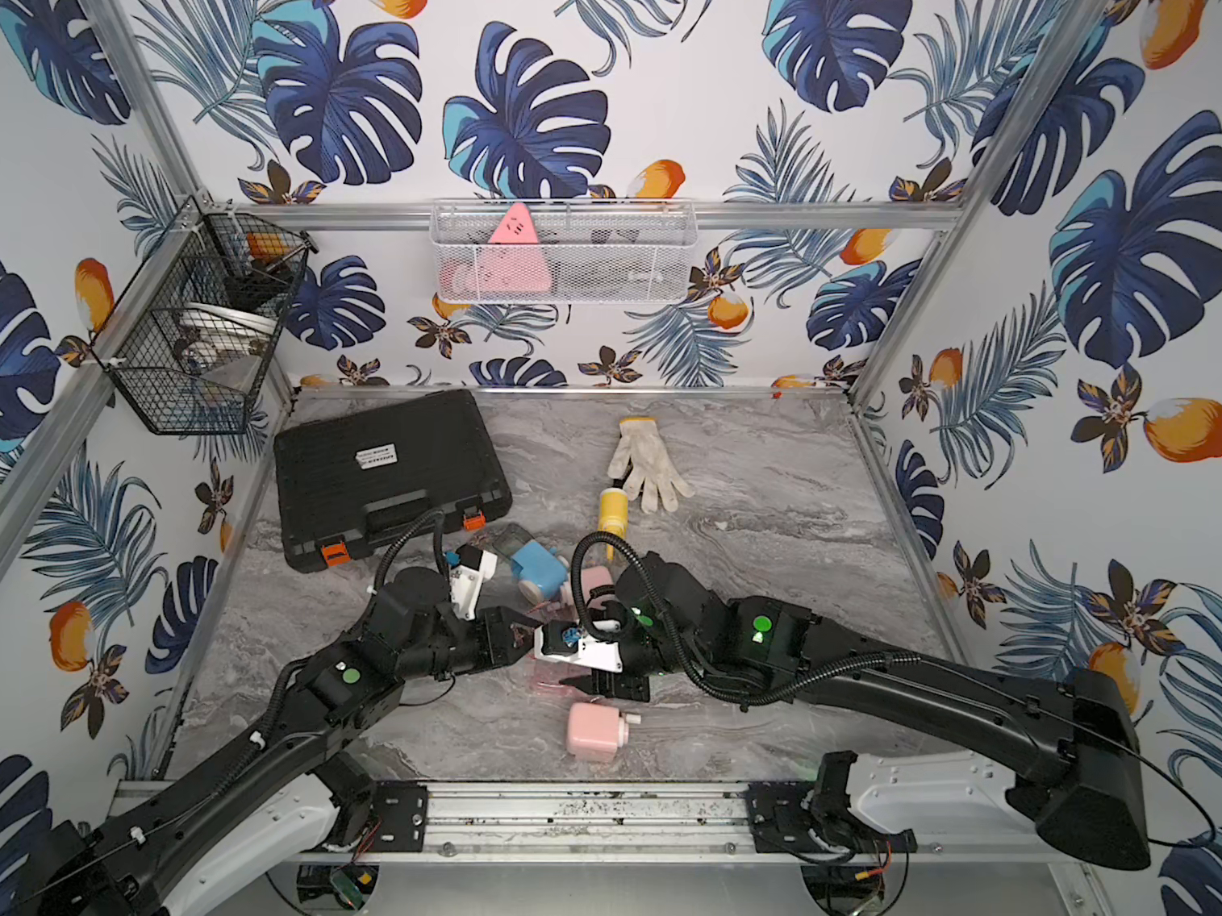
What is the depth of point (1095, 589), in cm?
72.6
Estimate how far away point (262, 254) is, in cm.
98.3
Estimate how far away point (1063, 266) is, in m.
0.780
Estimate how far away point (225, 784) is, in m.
0.474
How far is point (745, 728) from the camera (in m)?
0.834
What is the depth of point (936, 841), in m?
0.743
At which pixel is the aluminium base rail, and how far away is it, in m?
(671, 822), 0.773 m
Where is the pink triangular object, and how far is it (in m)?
(513, 260), 0.923 m
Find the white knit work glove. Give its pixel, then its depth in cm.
(652, 472), 108.2 cm
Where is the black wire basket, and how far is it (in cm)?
(196, 349), 84.5 cm
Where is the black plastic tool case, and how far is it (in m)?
(352, 480), 1.015 m
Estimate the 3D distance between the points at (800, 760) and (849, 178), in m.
0.856
